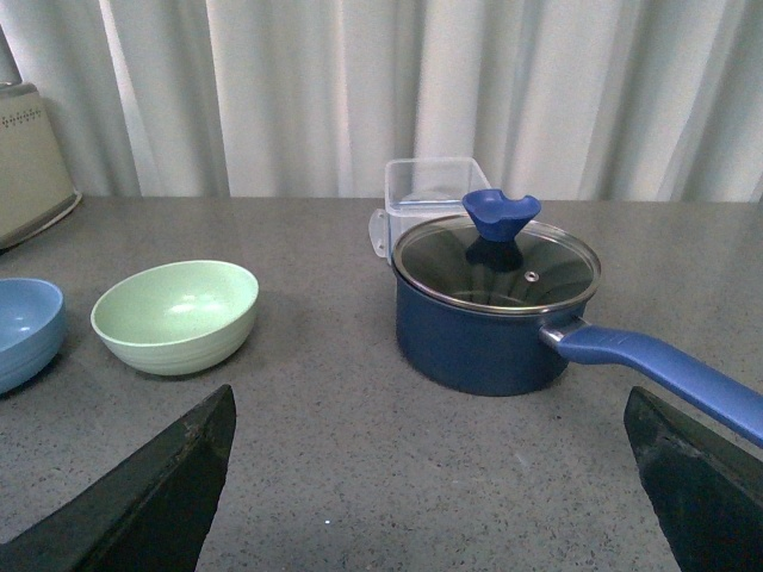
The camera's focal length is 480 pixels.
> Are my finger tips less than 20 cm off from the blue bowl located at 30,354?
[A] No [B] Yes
A
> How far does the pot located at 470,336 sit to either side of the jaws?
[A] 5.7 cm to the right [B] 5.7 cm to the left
A
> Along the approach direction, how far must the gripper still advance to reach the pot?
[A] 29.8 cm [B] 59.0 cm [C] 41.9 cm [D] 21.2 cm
D
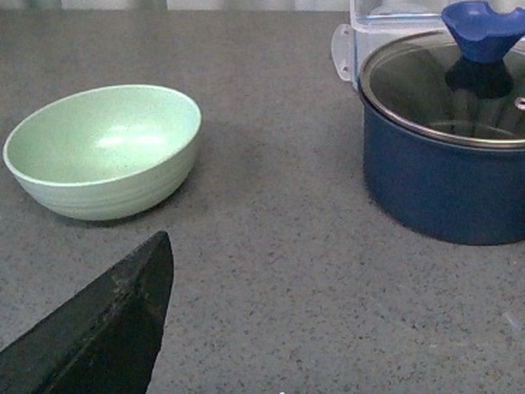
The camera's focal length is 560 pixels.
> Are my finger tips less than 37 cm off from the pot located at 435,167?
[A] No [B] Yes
B
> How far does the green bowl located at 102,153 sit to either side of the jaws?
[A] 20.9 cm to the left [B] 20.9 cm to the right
A
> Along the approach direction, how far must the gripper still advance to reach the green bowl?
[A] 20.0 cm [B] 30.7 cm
B
